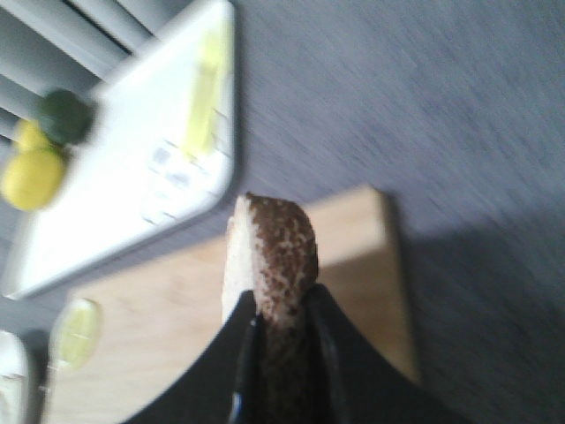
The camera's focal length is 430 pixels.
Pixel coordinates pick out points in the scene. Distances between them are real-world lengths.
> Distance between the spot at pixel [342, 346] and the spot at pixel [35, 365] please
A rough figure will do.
It comes to 44 centimeters.
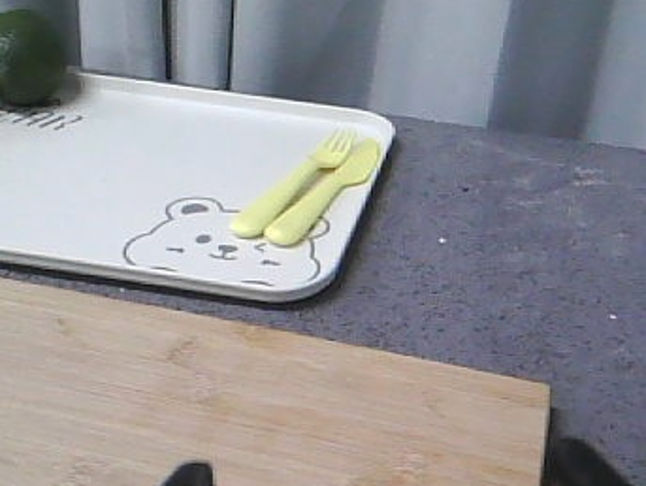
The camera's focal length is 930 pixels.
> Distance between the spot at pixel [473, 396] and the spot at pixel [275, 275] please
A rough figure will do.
It comes to 15 centimeters.
